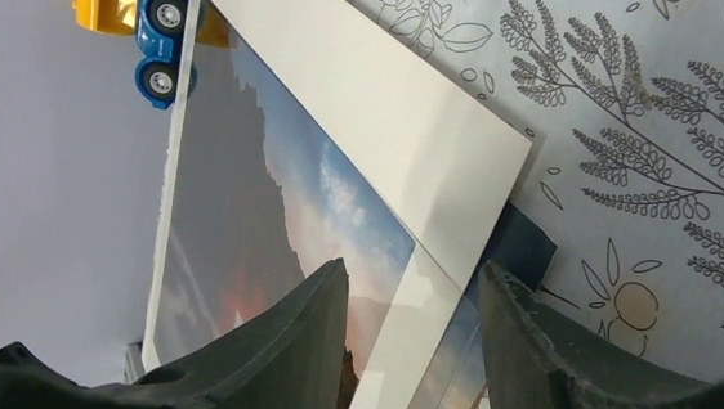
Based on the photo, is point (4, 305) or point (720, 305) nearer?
point (720, 305)

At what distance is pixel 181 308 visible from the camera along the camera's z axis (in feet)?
1.400

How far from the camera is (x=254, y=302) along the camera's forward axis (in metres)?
0.301

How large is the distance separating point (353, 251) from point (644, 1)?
132mm

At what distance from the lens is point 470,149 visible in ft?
0.512

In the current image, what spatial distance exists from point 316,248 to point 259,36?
11.4cm

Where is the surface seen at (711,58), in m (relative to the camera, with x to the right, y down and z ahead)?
(0.067, -0.028, 0.101)

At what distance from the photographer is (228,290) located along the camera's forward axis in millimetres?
335

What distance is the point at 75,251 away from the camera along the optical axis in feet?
1.748

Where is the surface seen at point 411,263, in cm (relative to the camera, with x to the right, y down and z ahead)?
(1.6, 1.9, 18.1)

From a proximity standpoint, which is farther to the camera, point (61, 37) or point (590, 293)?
point (61, 37)

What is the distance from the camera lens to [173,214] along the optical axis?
17.18 inches

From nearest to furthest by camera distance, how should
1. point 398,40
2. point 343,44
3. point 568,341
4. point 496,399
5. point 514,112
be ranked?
point 568,341
point 496,399
point 514,112
point 398,40
point 343,44

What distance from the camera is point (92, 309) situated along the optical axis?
582 millimetres

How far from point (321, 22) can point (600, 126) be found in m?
0.138

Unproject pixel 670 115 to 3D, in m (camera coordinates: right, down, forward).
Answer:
(0.063, -0.018, 0.108)

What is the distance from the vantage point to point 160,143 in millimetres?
504

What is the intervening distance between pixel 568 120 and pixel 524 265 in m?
0.039

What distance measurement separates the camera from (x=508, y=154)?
145 mm

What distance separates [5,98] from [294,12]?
0.984 ft

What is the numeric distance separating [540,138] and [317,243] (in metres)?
0.122

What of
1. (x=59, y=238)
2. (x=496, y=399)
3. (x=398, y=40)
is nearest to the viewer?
(x=496, y=399)

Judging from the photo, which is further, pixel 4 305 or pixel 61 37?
pixel 4 305
